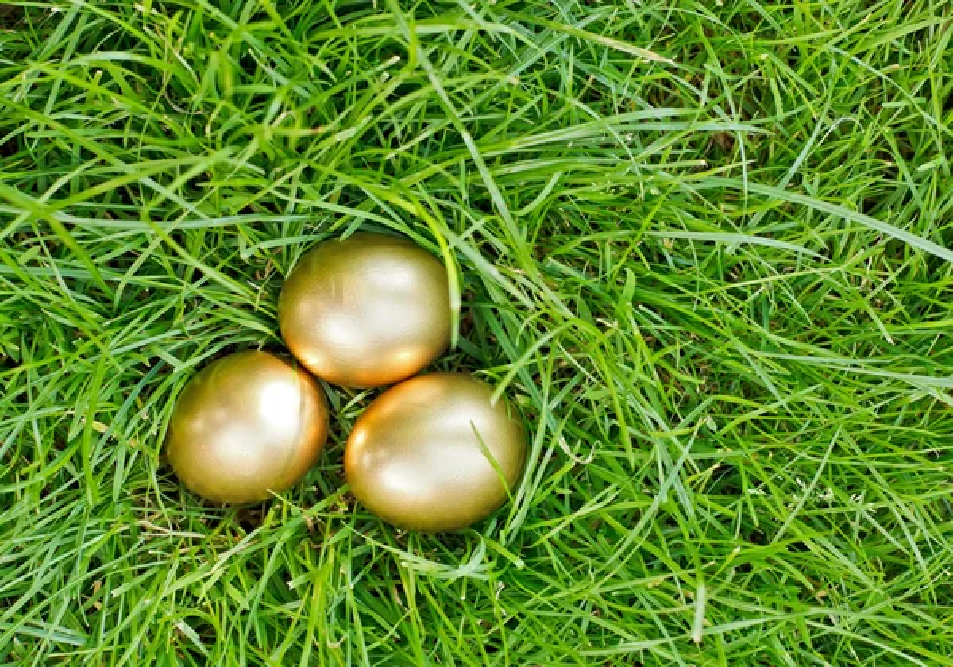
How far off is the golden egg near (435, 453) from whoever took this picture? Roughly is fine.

I'd say 0.42 metres.

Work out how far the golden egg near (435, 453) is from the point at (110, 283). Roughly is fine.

It's about 0.11 metres.

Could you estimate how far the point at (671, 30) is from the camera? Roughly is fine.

0.47 metres or so.

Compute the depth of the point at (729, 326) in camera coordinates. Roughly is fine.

The depth is 0.45 metres.

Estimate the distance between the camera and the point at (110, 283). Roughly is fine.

0.45 metres from the camera.

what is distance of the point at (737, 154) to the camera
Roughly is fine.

Depth: 0.47 metres.

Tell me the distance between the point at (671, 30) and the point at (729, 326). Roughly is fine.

About 0.09 metres apart.

